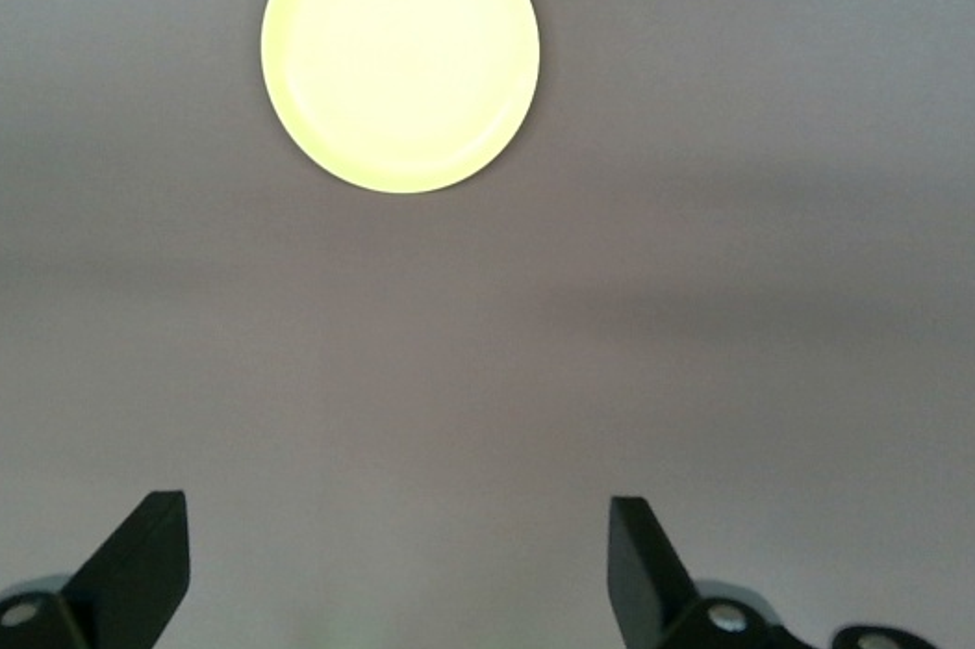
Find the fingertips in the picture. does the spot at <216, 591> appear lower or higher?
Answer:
lower
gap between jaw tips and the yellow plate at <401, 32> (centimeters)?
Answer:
38.1
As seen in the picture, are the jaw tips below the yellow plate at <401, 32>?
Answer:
yes
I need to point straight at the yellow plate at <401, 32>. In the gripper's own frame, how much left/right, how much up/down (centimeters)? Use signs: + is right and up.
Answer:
[-2.1, 17.0]
